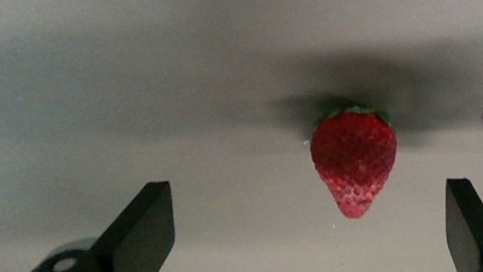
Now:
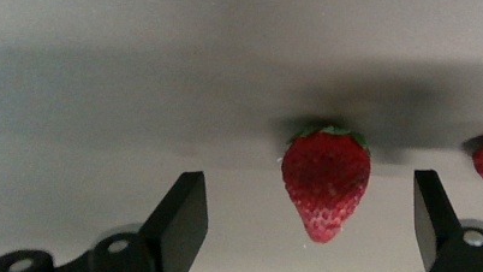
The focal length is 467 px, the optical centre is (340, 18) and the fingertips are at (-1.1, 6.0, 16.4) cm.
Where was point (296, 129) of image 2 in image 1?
[322, 110]
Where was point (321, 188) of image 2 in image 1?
[351, 165]
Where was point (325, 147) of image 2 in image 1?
[352, 126]
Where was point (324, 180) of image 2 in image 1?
[354, 158]
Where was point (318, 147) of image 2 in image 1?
[346, 126]
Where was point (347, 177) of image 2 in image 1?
[376, 153]
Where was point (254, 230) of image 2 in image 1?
[284, 210]
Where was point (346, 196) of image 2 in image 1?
[376, 172]
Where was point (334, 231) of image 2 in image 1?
[366, 206]
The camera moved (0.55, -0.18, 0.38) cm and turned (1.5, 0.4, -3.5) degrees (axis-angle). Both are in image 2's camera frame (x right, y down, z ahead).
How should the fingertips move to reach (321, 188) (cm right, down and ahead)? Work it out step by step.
Match in image 1: (351, 165)
Lens distortion: small
Corrected for the turn = (351, 165) rotated by (-1.5, -0.4, 3.5) degrees = (338, 179)
Disparity in x = 338 - 321 = 17 px
Pixels from centre = 338 - 340 = -2 px
Depth = (focal length × move right - pixels from centre × move ahead) / disparity = (467 × 0.55 - (-2) × 0.38) / 17 = (256.85 - (-0.76)) / 17 = 257.61 / 17 = 15.2 cm
Right of the camera = (x - centre x) × depth / focal length = (321 - 340) × 15.2 / 467 = -0.6 cm
Down from the camera = (y - centre y) × depth / focal length = (188 - 18) × 15.2 / 467 = 5.5 cm
Offset = (right, down, depth) - fingertips = (-0.6, 5.5, 15.2) - (-1.1, 6.0, 16.4) = (0.5, -0.5, -1.2) cm
Between the fingers? yes
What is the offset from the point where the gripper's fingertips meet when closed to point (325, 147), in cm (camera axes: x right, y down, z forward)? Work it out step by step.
Match in image 1: (352, 126)
Lens distortion: small
Corrected for the turn = (352, 126) rotated by (-1.5, -0.4, 3.5) degrees = (342, 139)
Disparity in x = 342 - 325 = 17 px
Pixels from centre = 342 - 340 = 2 px
Depth = (focal length × move right - pixels from centre × move ahead) / disparity = (467 × 0.55 - 2 × 0.38) / 17 = (256.85 - 0.76) / 17 = 256.09 / 17 = 15.1 cm
Right of the camera = (x - centre x) × depth / focal length = (325 - 340) × 15.1 / 467 = -0.5 cm
Down from the camera = (y - centre y) × depth / focal length = (147 - 18) × 15.1 / 467 = 4.2 cm
Offset = (right, down, depth) - fingertips = (-0.5, 4.2, 15.1) - (-1.1, 6.0, 16.4) = (0.6, -1.8, -1.3) cm
Between the fingers? no
